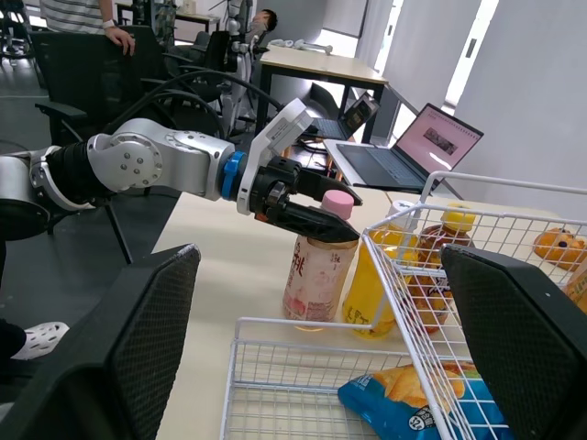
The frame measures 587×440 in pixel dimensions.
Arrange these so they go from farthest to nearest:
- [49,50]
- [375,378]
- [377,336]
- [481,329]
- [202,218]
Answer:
[49,50] → [202,218] → [377,336] → [375,378] → [481,329]

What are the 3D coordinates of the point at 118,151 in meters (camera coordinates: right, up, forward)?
(-0.163, 0.067, 0.330)

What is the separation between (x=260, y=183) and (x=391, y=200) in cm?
44.0

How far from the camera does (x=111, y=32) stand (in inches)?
55.80

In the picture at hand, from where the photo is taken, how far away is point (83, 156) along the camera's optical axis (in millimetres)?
341

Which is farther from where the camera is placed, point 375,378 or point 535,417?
point 375,378

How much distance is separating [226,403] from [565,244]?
1.953 feet

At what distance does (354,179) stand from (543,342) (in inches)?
41.03

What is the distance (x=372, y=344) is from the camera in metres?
0.40

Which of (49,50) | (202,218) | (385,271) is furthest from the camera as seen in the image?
(49,50)

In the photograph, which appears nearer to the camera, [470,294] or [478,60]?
[470,294]

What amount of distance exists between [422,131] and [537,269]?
130.4cm

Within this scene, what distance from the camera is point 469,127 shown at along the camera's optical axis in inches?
44.11

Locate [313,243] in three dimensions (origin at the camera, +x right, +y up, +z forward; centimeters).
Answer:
(1.8, -1.9, 35.0)

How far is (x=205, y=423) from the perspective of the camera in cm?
29.6

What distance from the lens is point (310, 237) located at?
1.118ft

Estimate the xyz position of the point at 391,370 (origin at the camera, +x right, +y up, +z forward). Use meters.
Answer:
(0.080, -0.122, 0.297)

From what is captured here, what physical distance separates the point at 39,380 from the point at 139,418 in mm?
19

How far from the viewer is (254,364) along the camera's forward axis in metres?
0.35

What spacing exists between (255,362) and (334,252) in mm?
133

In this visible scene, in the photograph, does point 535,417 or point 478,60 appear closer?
point 535,417

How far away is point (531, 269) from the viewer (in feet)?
0.25

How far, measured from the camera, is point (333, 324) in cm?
34.1
